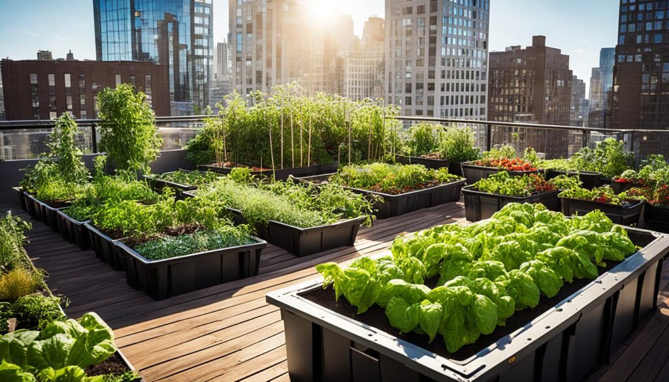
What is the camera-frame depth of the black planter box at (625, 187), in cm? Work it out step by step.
Edge pixels: (610, 182), (636, 185)
True size across the view ~ 34.0 cm
Size in the image = sqrt((636 - 610)**2 + (185 - 182)**2) = 26 px
Focal length ~ 540 px
Depth = focal length * true size / size in the image = 540 * 34.0 / 26 = 706.2 cm
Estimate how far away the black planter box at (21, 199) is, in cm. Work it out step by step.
Edge pixels: (14, 187), (27, 212)
True size across the view ~ 37.1 cm
Size in the image = sqrt((27 - 14)**2 + (212 - 187)**2) = 28 px
Depth = focal length * true size / size in the image = 540 * 37.1 / 28 = 715.5 cm
